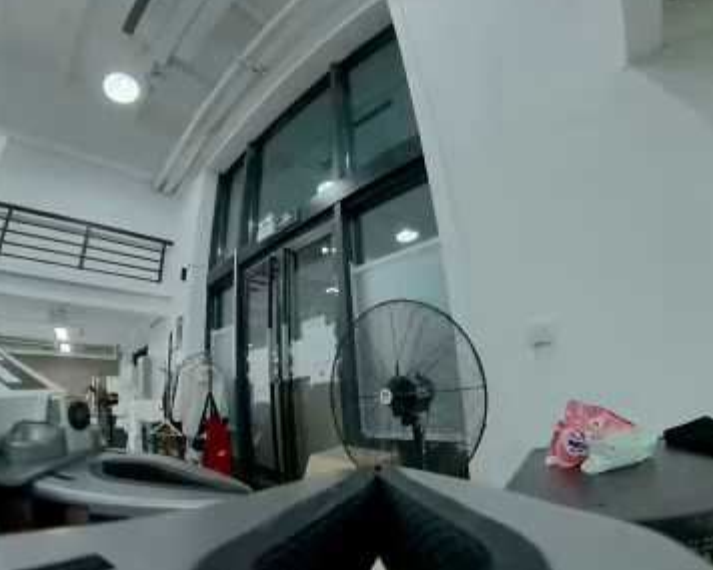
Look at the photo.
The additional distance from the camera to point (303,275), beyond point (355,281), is 0.42m.
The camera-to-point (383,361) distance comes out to 1.64m.
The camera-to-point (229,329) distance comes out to 3.49m.
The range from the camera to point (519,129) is 1.33m.
